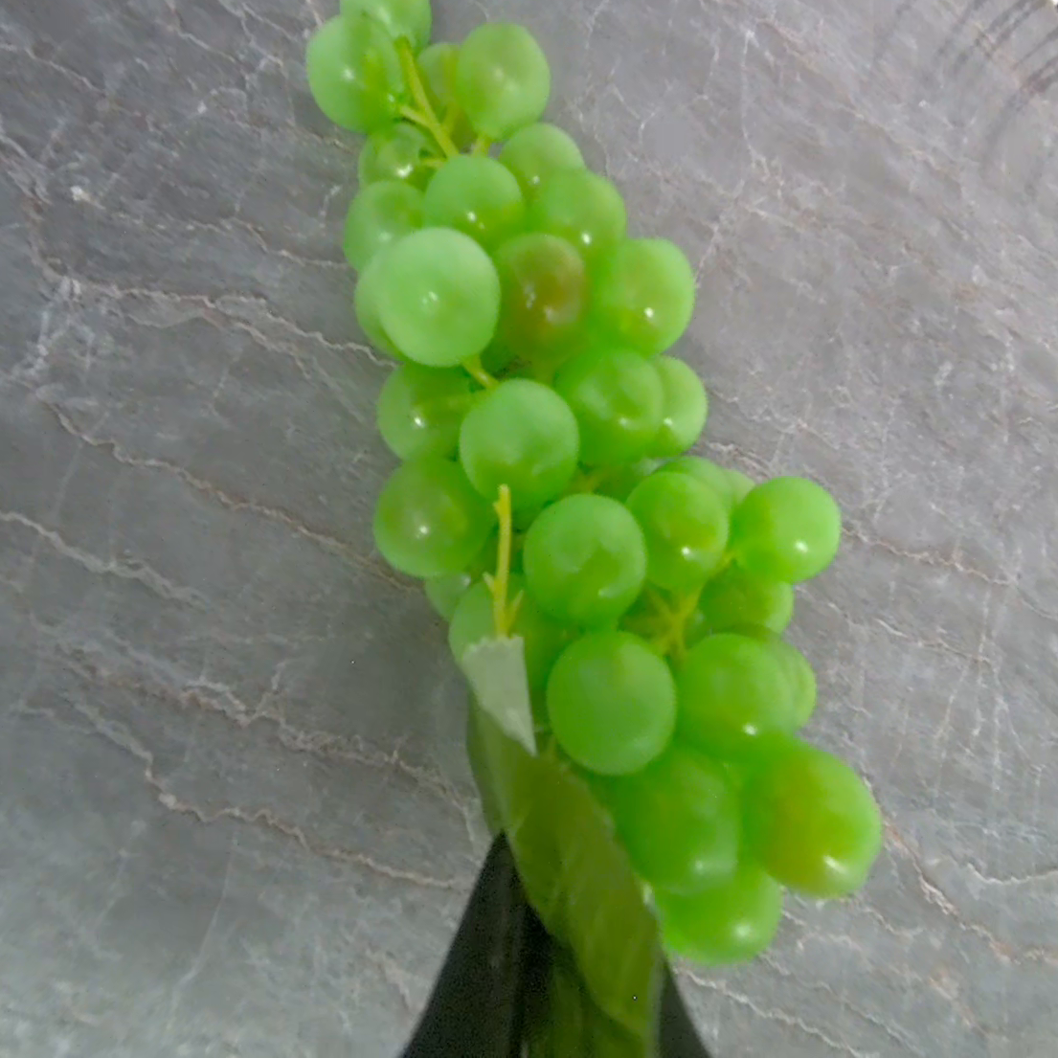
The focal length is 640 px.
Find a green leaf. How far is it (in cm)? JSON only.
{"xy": [578, 880], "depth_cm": 7.5}
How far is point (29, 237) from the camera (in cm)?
11.5
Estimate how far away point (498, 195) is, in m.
0.105
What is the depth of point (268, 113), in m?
0.133
